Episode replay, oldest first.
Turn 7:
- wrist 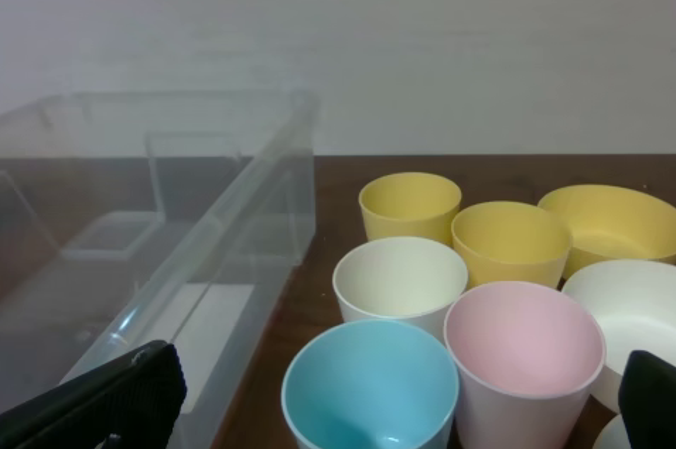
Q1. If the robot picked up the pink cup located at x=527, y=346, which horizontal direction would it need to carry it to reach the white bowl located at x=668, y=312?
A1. right

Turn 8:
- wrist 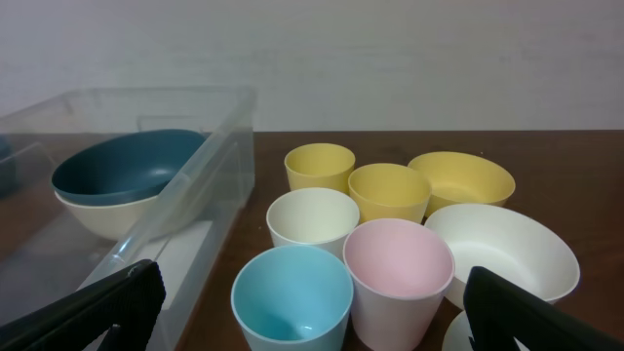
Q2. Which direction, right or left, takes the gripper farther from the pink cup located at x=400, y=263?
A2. left

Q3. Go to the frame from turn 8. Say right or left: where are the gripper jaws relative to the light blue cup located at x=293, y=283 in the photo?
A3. right

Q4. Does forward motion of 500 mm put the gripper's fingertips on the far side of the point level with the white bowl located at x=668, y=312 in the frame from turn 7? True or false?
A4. True

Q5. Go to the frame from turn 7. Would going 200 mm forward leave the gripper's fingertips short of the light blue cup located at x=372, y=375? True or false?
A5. False

